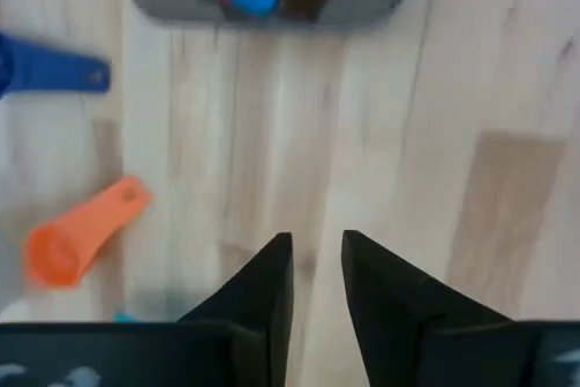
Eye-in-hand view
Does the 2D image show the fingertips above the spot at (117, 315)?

yes

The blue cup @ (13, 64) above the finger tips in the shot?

yes

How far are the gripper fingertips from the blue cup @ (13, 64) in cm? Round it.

33

